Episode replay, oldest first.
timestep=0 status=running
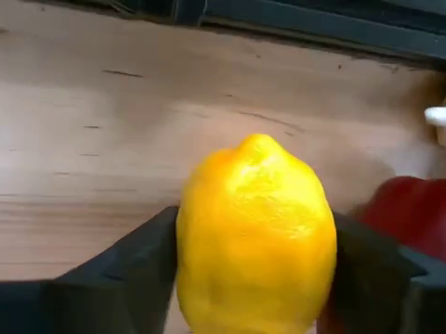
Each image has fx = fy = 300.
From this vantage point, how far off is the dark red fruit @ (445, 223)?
The depth is 0.080 m.

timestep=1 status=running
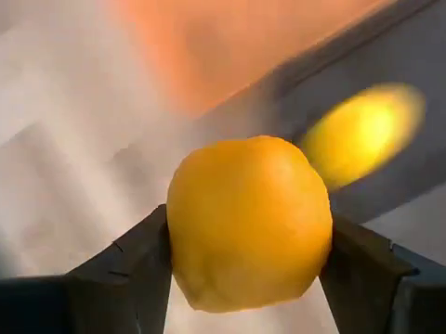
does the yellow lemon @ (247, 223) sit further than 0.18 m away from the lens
No

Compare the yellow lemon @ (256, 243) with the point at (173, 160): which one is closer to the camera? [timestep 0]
That's the yellow lemon @ (256, 243).

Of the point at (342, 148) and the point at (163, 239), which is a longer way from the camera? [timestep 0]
The point at (342, 148) lies farther out.

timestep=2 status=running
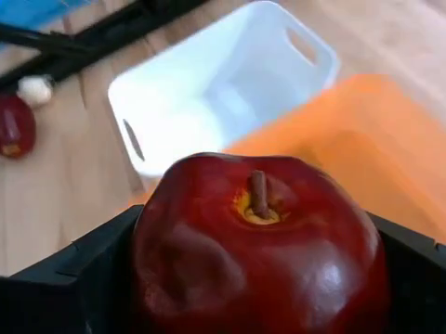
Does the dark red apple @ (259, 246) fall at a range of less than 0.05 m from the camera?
No

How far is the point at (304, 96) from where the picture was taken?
Around 0.331 m.

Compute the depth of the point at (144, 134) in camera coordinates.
Close to 0.344 m.

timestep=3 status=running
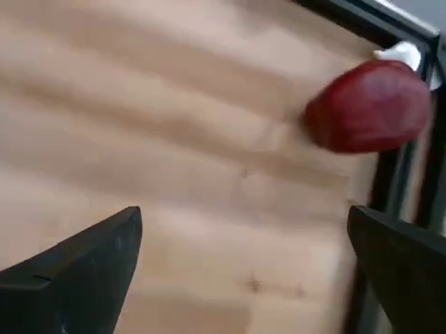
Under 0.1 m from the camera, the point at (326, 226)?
No

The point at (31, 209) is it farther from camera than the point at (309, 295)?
No

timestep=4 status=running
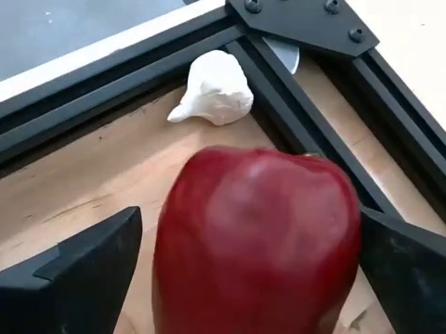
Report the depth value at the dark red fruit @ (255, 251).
Maybe 0.083 m.

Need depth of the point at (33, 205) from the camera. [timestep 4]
0.127 m from the camera.

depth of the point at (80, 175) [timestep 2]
0.371 m.

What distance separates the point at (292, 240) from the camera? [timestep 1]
About 0.078 m.

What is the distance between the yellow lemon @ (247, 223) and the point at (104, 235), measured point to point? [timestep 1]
Best guess: 0.208 m.

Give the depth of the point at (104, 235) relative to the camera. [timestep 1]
About 0.251 m.

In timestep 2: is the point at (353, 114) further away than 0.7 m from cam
No

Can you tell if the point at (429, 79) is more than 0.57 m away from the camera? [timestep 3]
No

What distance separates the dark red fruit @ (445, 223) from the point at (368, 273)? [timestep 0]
Straight line: 0.029 m.

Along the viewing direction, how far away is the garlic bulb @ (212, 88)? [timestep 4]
Roughly 0.135 m from the viewpoint.

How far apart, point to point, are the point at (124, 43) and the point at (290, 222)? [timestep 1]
About 0.209 m, straight-line.

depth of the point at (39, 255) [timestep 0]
Approximately 0.107 m.

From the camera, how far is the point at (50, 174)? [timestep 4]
Estimated at 0.132 m.

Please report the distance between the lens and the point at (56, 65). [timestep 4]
About 0.145 m from the camera.

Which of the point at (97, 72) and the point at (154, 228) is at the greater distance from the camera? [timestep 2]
The point at (97, 72), by depth.

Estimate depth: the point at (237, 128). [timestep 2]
About 0.338 m.

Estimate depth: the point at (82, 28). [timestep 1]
Somewhere near 0.231 m.

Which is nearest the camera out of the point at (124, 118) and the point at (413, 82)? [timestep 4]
The point at (124, 118) is closer to the camera.

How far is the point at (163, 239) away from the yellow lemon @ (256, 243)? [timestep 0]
About 0.026 m apart.

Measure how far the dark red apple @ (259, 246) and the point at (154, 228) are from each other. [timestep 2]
roughly 0.026 m

